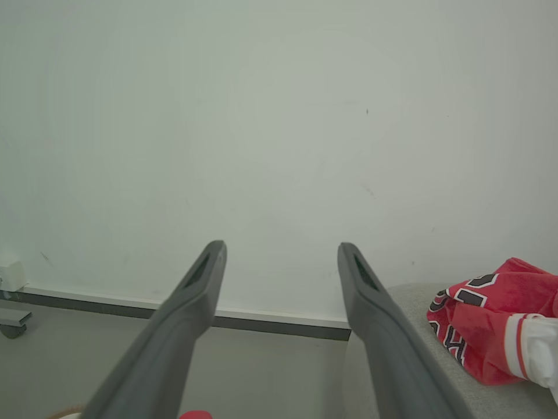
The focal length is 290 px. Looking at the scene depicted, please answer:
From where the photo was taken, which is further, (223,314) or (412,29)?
(223,314)

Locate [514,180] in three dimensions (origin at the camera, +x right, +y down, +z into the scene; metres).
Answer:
(0.494, -0.061, 0.578)

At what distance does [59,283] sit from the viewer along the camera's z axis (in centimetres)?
85.7

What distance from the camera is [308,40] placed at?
0.563 metres

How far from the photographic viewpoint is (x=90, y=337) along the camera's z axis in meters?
0.774

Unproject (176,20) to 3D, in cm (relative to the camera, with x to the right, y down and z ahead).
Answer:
(-20.4, -37.5, 58.7)

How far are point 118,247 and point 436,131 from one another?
830 millimetres

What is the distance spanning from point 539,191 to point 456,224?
0.174 meters

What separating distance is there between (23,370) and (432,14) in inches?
46.73

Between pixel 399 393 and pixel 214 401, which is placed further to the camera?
pixel 214 401

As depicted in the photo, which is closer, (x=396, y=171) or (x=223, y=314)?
(x=396, y=171)

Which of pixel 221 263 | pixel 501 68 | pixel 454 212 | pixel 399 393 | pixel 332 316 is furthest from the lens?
pixel 332 316

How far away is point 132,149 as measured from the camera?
0.688m

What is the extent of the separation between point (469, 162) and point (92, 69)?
32.91 inches

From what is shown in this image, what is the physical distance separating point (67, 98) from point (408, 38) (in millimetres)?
745

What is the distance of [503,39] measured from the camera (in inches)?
20.09

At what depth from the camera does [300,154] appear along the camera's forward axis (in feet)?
2.073

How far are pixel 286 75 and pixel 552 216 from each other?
0.643m

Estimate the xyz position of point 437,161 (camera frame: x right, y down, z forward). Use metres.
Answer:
(0.332, -0.101, 0.592)

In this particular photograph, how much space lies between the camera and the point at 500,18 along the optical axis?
19.75 inches

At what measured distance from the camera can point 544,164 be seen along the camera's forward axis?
557 mm

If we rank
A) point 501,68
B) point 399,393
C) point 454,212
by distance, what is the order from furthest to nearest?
1. point 454,212
2. point 501,68
3. point 399,393

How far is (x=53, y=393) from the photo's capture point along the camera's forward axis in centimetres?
60.1
